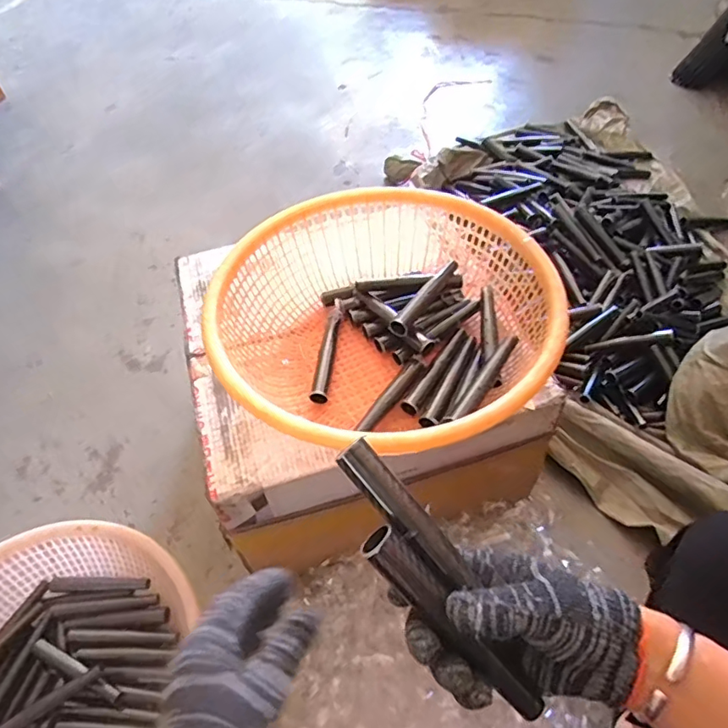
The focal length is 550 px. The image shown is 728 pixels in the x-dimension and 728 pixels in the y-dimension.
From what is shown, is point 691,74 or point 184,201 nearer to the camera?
point 184,201

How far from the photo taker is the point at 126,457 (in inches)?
38.95

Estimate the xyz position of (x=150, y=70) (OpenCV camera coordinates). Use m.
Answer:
(-0.702, -0.963, 1.796)

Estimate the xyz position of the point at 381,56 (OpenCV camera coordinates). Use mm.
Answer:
(60, -1056, 1877)

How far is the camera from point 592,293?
1.094m

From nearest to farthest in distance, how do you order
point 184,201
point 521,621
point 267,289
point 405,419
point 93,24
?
1. point 521,621
2. point 405,419
3. point 267,289
4. point 184,201
5. point 93,24

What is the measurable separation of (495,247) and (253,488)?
1.414 feet

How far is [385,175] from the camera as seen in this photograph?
1.442 meters

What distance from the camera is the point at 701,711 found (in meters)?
0.307

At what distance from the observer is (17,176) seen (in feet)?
5.058

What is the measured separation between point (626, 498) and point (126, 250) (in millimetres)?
1195

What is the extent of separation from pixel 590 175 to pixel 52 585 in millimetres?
1381

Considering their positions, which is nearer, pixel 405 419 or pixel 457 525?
pixel 405 419

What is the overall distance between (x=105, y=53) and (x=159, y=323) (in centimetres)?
135.5

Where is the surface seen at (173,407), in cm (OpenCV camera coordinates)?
(-36.2, 8.3, 103.7)

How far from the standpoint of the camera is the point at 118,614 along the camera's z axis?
793mm

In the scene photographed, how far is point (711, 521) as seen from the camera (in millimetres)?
453

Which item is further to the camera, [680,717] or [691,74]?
[691,74]

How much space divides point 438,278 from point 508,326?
11.4cm

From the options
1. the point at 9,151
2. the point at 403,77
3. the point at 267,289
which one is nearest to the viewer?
the point at 267,289

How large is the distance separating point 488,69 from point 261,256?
138.7cm

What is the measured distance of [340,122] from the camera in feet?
5.303

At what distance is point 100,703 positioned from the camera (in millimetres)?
708
